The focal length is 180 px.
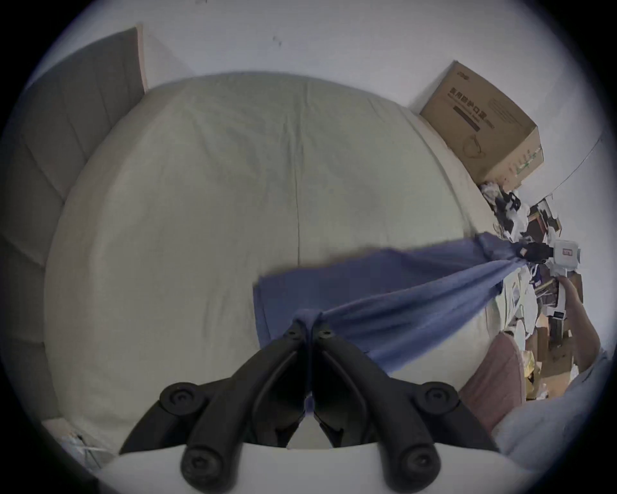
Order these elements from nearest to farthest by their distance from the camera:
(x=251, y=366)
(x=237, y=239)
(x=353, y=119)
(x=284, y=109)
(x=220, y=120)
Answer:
1. (x=251, y=366)
2. (x=237, y=239)
3. (x=220, y=120)
4. (x=284, y=109)
5. (x=353, y=119)

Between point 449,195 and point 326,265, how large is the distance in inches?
18.22

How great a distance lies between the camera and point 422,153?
0.484 metres

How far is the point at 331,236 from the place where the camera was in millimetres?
251

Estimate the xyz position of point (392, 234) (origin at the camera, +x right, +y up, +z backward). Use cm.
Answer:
(14.0, 2.3, -28.4)

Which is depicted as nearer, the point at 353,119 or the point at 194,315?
the point at 194,315

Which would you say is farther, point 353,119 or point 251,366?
point 353,119

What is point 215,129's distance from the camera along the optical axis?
0.294 meters

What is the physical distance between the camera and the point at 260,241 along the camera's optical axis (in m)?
0.223

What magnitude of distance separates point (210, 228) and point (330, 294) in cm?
17.2

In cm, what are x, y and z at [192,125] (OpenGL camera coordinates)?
(-25.4, 26.7, -28.7)

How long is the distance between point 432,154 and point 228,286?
29.31 inches

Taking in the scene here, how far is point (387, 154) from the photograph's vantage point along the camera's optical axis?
397 mm

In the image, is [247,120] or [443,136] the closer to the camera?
[247,120]

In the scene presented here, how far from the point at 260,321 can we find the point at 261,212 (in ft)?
0.459

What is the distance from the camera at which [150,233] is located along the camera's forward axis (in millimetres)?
185

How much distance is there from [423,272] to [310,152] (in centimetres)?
29.6

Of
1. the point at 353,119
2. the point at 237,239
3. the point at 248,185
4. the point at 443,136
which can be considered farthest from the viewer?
the point at 443,136

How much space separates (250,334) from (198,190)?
210 mm

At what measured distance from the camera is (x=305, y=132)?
0.347 metres

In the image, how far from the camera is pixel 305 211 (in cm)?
25.7

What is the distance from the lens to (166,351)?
0.142 metres

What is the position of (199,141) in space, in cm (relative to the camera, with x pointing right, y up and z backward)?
(-20.9, 20.4, -27.0)
